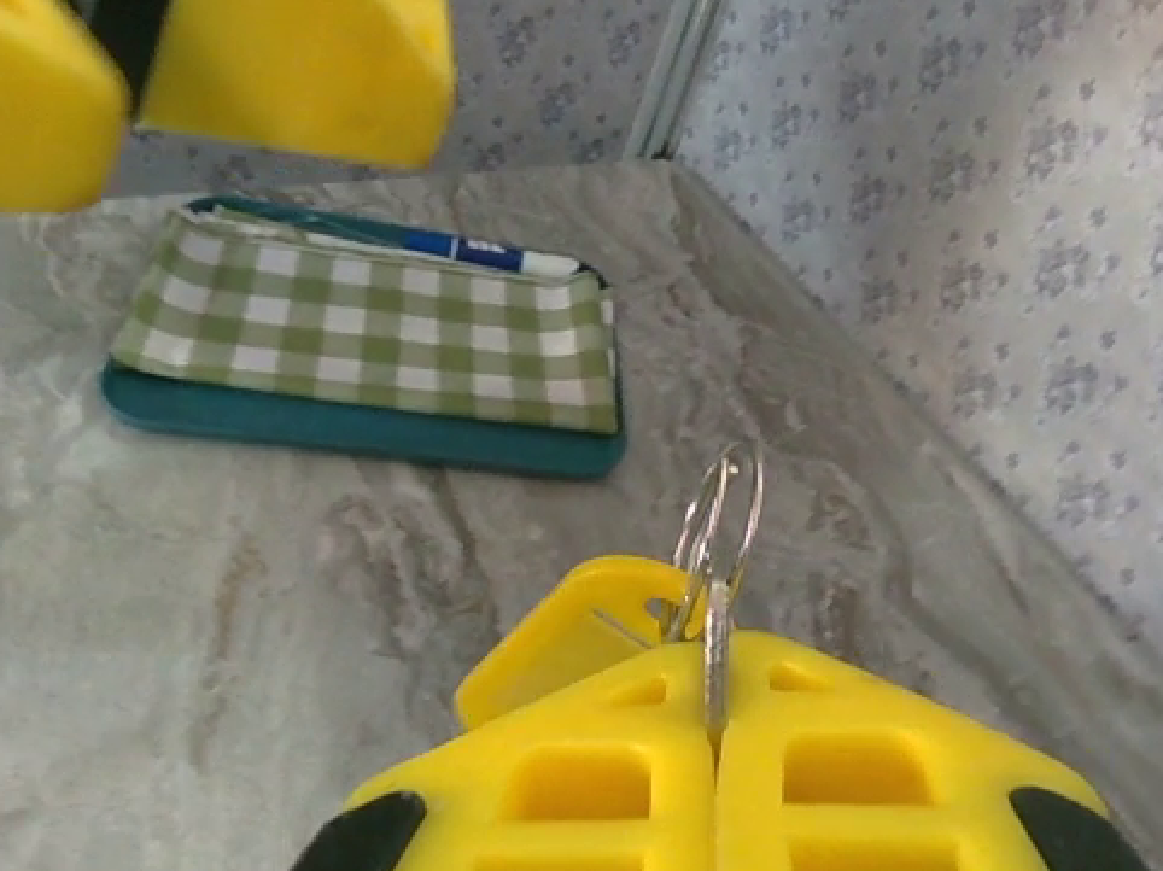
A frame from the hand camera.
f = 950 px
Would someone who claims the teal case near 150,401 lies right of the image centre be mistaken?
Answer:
Yes
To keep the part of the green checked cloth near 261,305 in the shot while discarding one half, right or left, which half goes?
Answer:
Right
